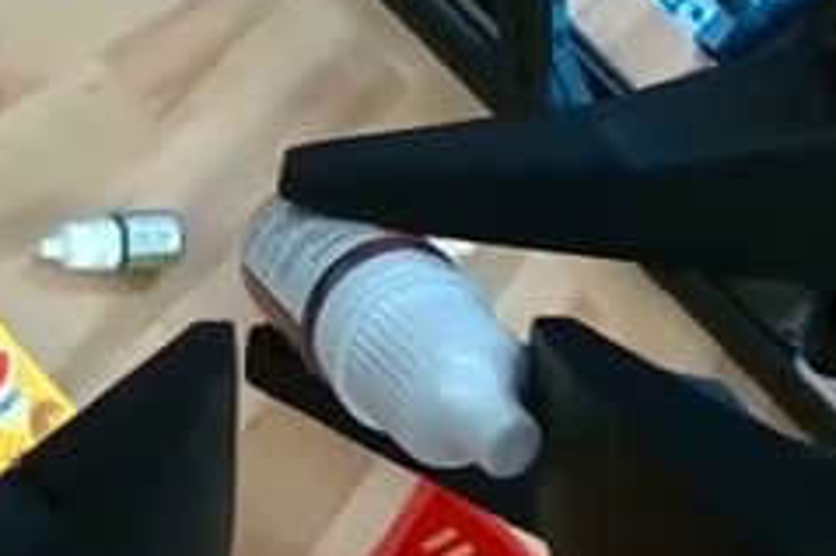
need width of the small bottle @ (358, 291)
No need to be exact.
Approximately 2 cm
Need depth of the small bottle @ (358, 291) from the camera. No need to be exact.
Approximately 12 cm
